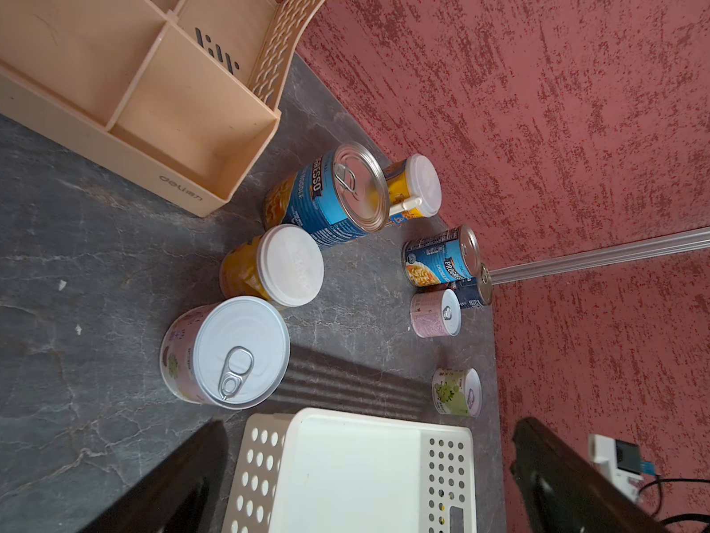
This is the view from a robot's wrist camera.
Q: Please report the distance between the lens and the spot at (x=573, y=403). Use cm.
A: 72.6 cm.
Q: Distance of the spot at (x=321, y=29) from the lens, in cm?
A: Somewhere near 42.5 cm.
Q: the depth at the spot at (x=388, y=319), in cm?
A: Estimated at 47.5 cm.
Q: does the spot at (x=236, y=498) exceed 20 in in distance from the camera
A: no
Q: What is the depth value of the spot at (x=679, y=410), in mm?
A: Its depth is about 606 mm.
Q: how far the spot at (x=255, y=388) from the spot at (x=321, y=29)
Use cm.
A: Roughly 44.6 cm.
